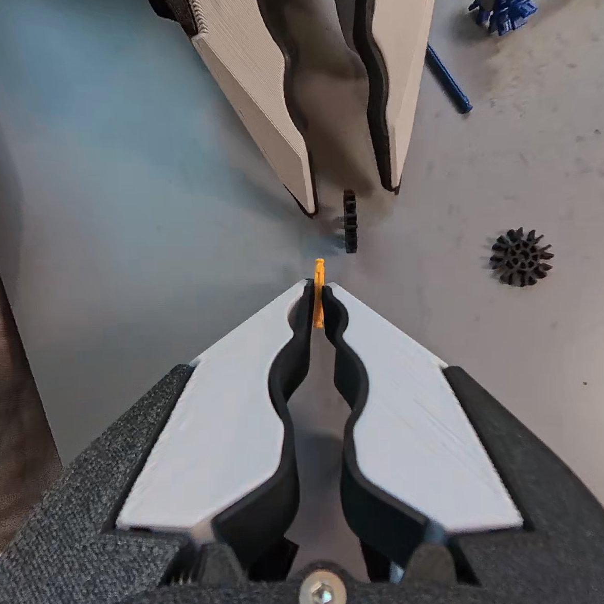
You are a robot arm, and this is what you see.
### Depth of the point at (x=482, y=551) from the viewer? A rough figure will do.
Roughly 6cm from the viewpoint.

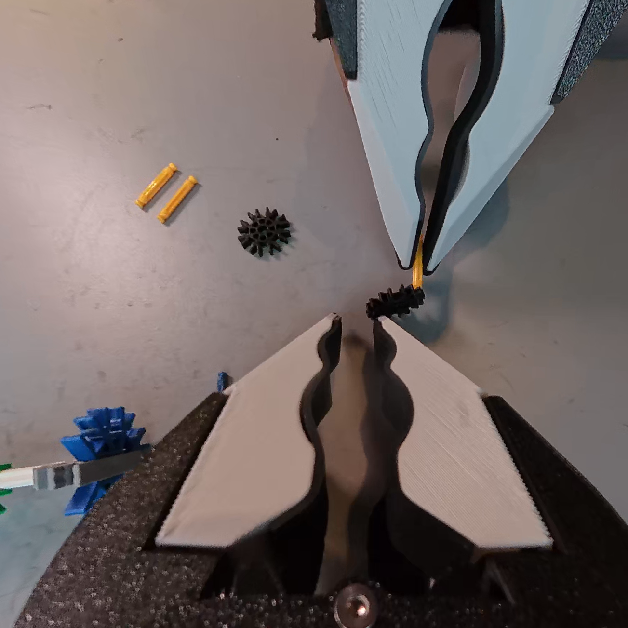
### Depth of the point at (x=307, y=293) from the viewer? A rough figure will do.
Roughly 17cm from the viewpoint.

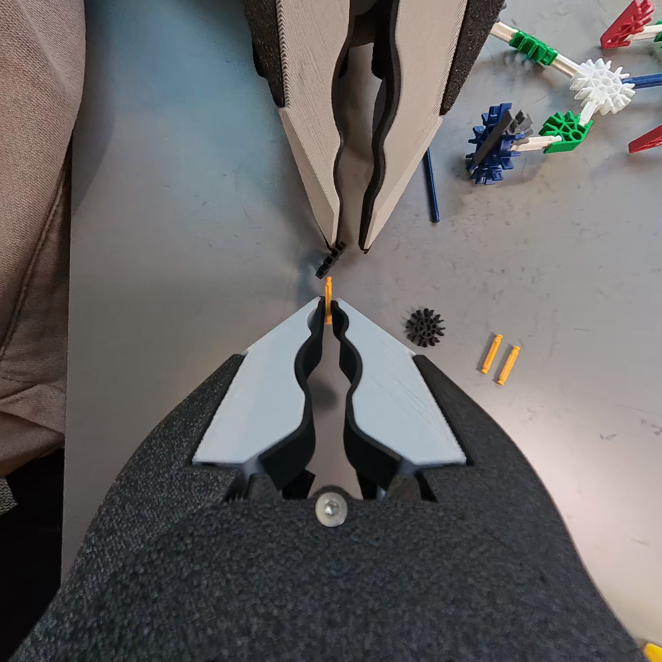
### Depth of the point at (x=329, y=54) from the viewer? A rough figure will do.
Roughly 10cm from the viewpoint.

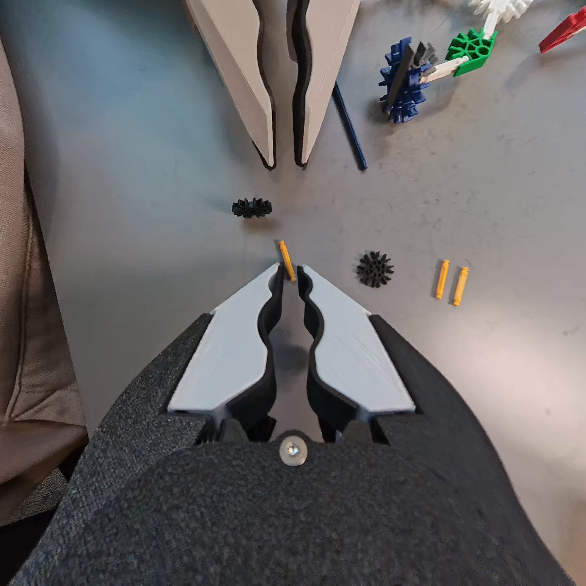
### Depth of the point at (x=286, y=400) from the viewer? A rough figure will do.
Roughly 15cm from the viewpoint.

